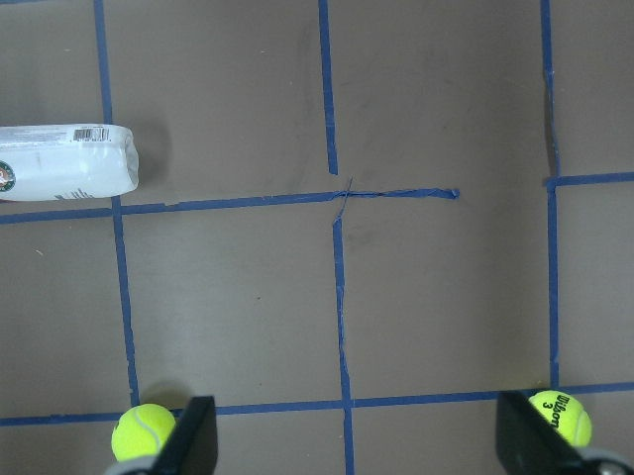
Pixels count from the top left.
1. From the camera's viewpoint, is the point at <227, 176> closer in than the point at <536, 457>? True or false?
False.
2. Of the point at <557, 161> and the point at <194, 429>, which sits deeper in the scene? Tell me briefly.
The point at <557, 161> is more distant.
3. At what distance from the camera does the point at <57, 291> appear? Tell me briefly.
Its depth is about 0.519m.
4. Estimate how far from the lens the point at <50, 205> is. Tell me briefly.
About 0.511m.
